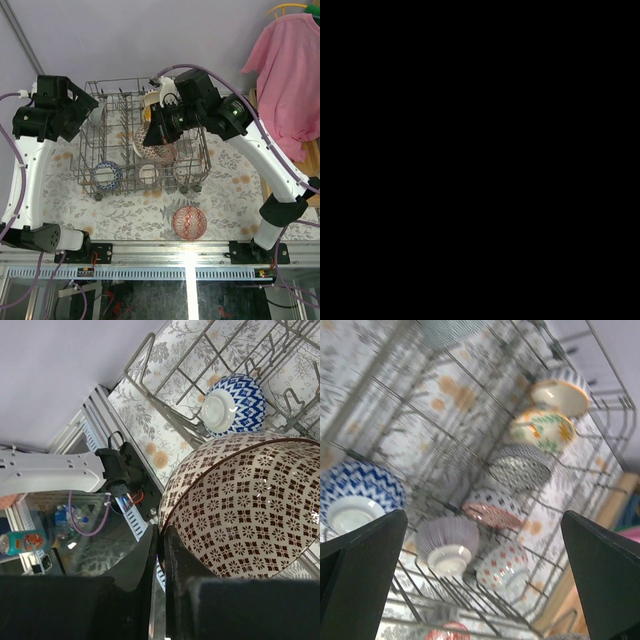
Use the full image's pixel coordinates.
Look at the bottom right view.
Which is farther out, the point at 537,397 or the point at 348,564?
point at 537,397
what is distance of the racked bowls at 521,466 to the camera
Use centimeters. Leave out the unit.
49.2
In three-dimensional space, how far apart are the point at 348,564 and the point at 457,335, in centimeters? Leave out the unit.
31.9
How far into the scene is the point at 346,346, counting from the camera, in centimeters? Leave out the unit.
38.8
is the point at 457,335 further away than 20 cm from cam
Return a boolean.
True
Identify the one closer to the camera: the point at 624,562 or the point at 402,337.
point at 624,562
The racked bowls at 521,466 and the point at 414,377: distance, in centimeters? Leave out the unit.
24.6
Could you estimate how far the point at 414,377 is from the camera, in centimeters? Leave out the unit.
44.5
